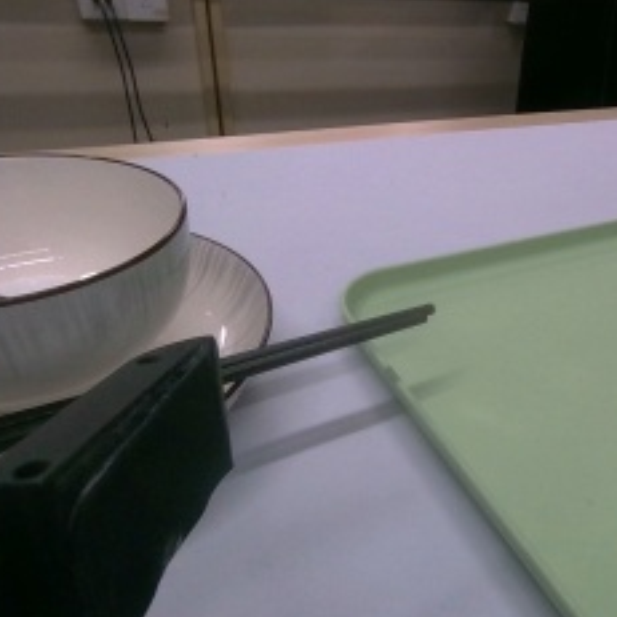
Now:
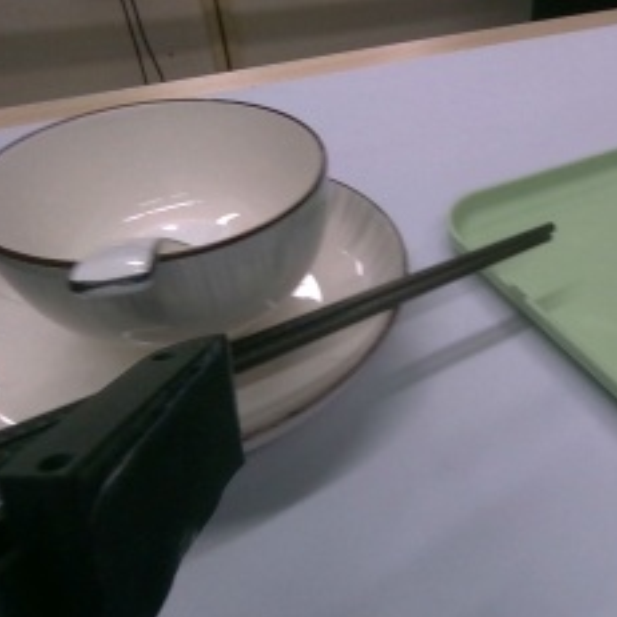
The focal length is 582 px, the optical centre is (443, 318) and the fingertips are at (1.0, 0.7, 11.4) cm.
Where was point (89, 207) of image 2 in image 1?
out of view
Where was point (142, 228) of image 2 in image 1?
out of view
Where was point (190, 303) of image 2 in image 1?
out of view
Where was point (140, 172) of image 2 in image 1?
out of view
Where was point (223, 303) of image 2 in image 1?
[26, 364]
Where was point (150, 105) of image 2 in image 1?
[9, 158]
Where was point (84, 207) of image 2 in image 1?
out of view
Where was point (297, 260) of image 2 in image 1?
[137, 324]
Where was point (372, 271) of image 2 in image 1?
[239, 341]
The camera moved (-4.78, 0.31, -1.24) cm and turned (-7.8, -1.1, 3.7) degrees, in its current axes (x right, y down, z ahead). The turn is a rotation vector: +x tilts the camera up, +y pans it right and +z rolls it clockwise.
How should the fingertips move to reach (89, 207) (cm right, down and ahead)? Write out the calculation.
Match in image 1: out of view, so can't triangulate
Estimated depth ≈ 22.4 cm
Right of the camera ≈ -13.8 cm
Down from the camera ≈ -4.3 cm
Offset = (right, down, depth) - fingertips = (-13.8, -4.3, 22.4) - (1.0, 0.7, 11.4) = (-14.8, -5.0, 11.0) cm
Would the fingertips close on that exact spot? no
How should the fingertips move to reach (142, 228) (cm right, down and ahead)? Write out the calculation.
Match in image 1: out of view, so can't triangulate
Estimated depth ≈ 23.6 cm
Right of the camera = (x - centre x) × depth / focal length = (142 - 443) × 23.6 / 582 = -12.2 cm
Down from the camera = (y - centre y) × depth / focal length = (228 - 318) × 23.6 / 582 = -3.6 cm
Offset = (right, down, depth) - fingertips = (-12.2, -3.6, 23.6) - (1.0, 0.7, 11.4) = (-13.2, -4.3, 12.2) cm
Would the fingertips close on that exact spot? no
